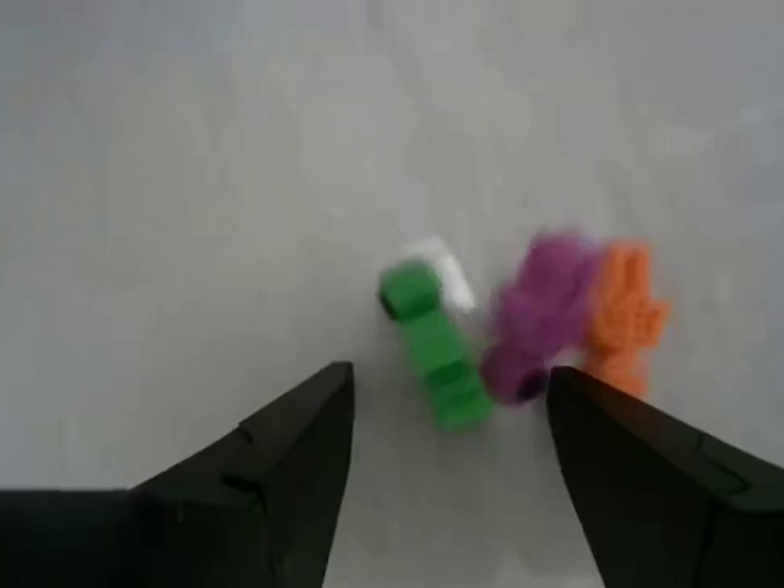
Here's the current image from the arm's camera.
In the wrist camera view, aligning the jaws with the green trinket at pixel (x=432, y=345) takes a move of 0.5cm left and 1.2cm up.
